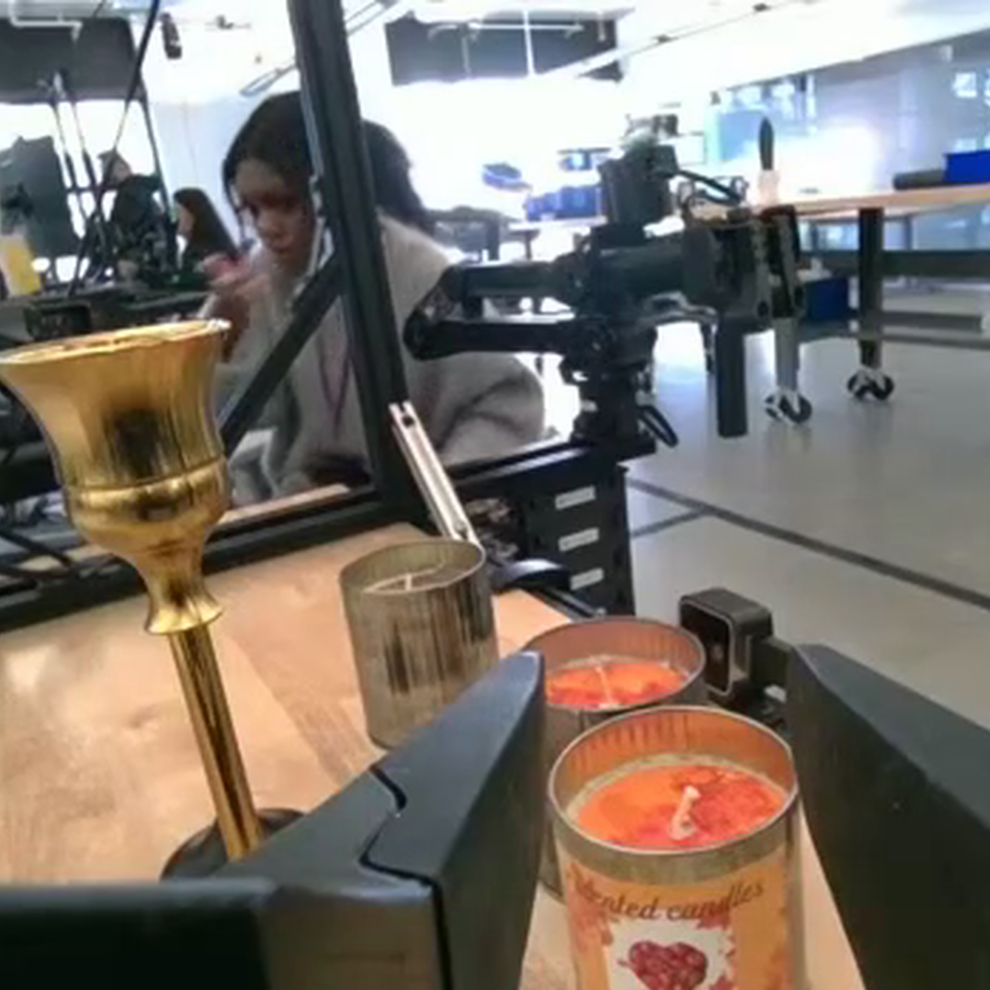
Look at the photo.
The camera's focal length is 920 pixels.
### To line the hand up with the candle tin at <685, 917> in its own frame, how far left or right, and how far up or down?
right: 20 mm / down: 134 mm

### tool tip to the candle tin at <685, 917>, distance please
170 mm

